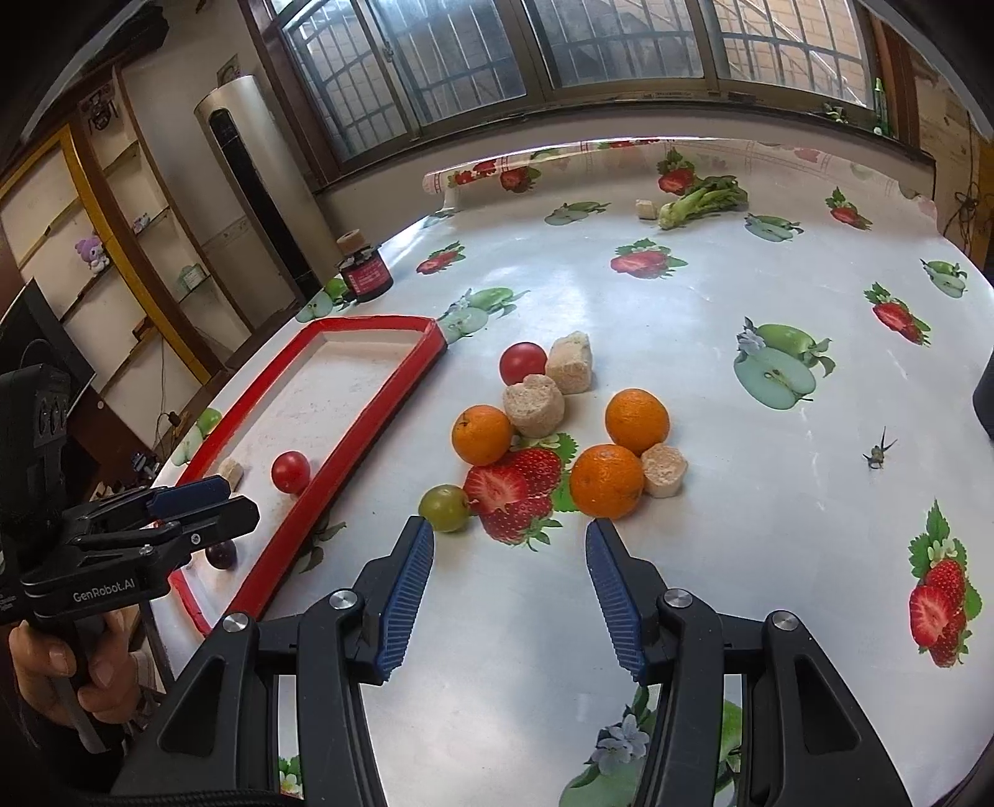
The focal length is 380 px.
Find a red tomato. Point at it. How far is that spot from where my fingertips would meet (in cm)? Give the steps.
Where the fingertips would meet: at (509, 532), depth ≈ 12.9 cm
Red tomato: at (522, 360), depth ≈ 24.2 cm
Ahead = object depth − fingertip depth = 24.2 − 12.9 = 11.3 cm
Right of the fingertips ≈ 0.9 cm
Down from the fingertips ≈ -7.9 cm
Straight-line distance = √(ahead² + right² + down²) = √(11.3² + 0.9² + (-7.9)²) = 13.8 cm
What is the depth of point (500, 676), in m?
0.147
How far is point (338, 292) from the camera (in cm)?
48.3
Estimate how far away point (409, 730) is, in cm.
13.6
